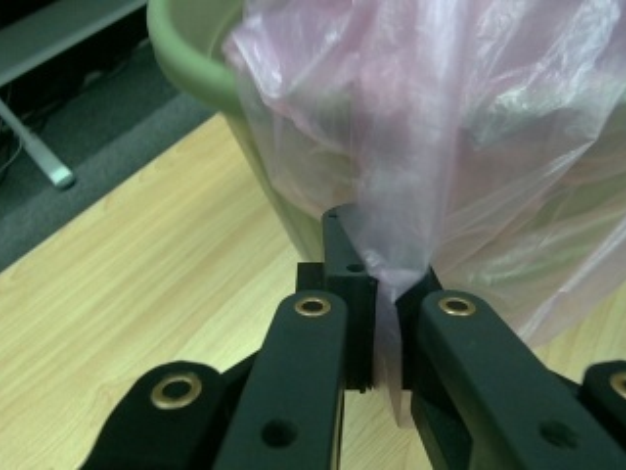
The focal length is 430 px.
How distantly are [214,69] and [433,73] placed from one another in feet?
0.175

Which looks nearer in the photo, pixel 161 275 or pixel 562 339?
pixel 562 339

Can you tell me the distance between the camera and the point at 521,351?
0.205ft

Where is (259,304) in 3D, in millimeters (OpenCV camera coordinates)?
(-37, 48, 297)

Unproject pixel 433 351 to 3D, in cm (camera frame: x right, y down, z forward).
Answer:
(2.0, 2.0, 7.1)

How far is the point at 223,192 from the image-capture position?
0.376m

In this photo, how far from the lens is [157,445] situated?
0.163ft

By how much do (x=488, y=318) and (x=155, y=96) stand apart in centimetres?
189.8

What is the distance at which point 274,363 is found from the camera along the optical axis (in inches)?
2.40

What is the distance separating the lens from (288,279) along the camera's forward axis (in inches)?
11.97

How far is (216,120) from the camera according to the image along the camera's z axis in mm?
450

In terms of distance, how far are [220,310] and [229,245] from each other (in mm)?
57

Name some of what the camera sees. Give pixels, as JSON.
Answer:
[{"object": "film", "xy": [384, 265]}]

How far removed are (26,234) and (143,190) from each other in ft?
4.044

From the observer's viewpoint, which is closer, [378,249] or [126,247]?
[378,249]

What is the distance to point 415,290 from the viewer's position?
85mm

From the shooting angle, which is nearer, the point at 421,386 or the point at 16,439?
the point at 421,386

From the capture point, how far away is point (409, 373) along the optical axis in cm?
8.4
